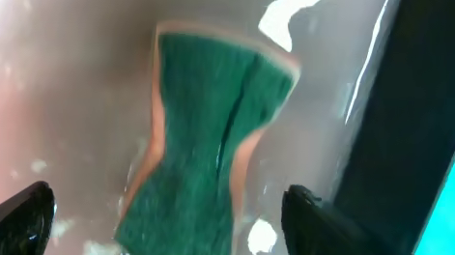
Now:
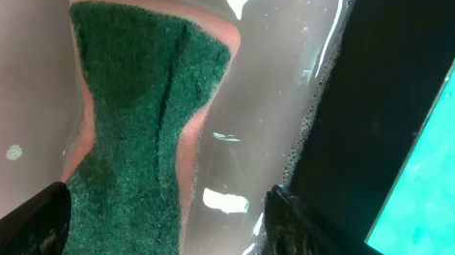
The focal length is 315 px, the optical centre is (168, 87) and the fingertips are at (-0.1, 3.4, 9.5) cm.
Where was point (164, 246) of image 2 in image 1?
[219, 253]
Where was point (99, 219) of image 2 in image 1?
[165, 223]
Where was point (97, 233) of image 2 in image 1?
[163, 236]
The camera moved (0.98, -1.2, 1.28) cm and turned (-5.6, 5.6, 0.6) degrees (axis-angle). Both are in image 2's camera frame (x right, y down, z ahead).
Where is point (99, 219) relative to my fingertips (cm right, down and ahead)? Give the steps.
In image 1: (165, 223)
Lens distortion: small
Corrected for the turn = (165, 223) rotated by (5.6, -5.6, -0.6) degrees = (136, 189)
Parallax in x = 136 - 99 = 37 px
Pixels from centre = 136 - 168 = -32 px
Depth = (focal length · move right - pixels from centre · move ahead) / parallax = (315 · 0.98 - (-32) · 1.28) / 37 = (308.7 - (-40.96)) / 37 = 349.66 / 37 = 9.5 cm
Right of the camera = (x - centre x) · depth / focal length = (99 - 168) · 9.5 / 315 = -2.1 cm
Down from the camera = (y - centre y) · depth / focal length = (219 - 87) · 9.5 / 315 = 4.0 cm
From the fingertips = (right, down, depth) - fingertips = (-2.1, 4.0, 9.5) - (-0.1, 3.4, 9.5) = (-2.0, 0.6, 0.0) cm
Between the fingers? yes
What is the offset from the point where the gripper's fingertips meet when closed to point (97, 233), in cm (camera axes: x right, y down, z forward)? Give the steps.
In image 1: (163, 236)
Lens distortion: small
Corrected for the turn = (163, 236) rotated by (5.6, -5.6, -0.6) degrees = (134, 201)
Parallax in x = 134 - 97 = 37 px
Pixels from centre = 134 - 168 = -34 px
Depth = (focal length · move right - pixels from centre · move ahead) / parallax = (315 · 0.98 - (-34) · 1.28) / 37 = (308.7 - (-43.52)) / 37 = 352.22 / 37 = 9.5 cm
Right of the camera = (x - centre x) · depth / focal length = (97 - 168) · 9.5 / 315 = -2.1 cm
Down from the camera = (y - centre y) · depth / focal length = (233 - 87) · 9.5 / 315 = 4.4 cm
From the fingertips = (right, down, depth) - fingertips = (-2.1, 4.4, 9.5) - (-0.1, 3.4, 9.5) = (-2.0, 1.0, 0.0) cm
Between the fingers? maybe
